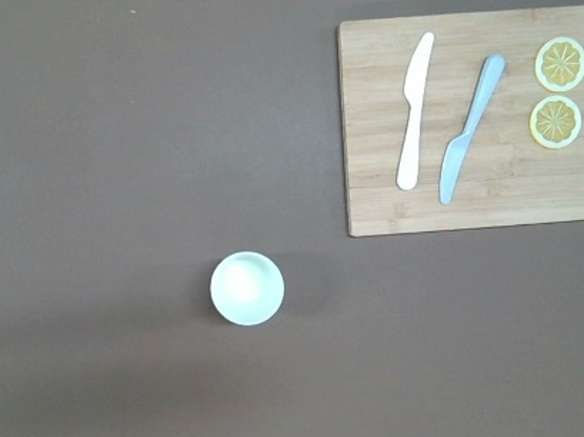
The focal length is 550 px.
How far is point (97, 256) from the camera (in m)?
0.649
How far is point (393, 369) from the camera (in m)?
0.672
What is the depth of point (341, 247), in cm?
65.3
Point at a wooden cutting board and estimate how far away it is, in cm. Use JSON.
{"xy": [516, 182], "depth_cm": 63.7}
